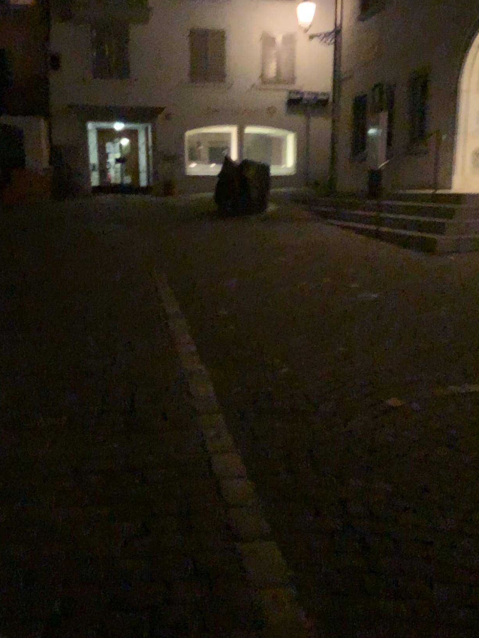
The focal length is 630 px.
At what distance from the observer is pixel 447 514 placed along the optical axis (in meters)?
2.35

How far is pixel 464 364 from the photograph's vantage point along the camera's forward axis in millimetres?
3894

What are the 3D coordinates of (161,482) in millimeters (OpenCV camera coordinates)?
(-312, 653, 2538)

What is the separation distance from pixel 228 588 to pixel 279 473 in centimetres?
75

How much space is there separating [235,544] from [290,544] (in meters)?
0.19

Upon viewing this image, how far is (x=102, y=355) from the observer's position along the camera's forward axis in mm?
3980

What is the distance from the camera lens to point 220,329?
15.2ft

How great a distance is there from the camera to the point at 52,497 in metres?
2.37

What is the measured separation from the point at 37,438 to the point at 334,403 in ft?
4.96

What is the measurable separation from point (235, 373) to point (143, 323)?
3.89 feet

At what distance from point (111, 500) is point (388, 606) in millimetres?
1061

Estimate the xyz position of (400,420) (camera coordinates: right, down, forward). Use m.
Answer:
(0.80, 0.51, 3.16)

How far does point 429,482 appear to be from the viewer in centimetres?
258

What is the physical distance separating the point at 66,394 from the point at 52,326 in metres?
1.29

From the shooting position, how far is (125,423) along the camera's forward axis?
3066 millimetres

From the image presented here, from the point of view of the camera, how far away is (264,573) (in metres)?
2.03

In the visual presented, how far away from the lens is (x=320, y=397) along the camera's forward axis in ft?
11.3

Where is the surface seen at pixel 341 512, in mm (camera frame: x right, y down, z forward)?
(380, 722, 2377)
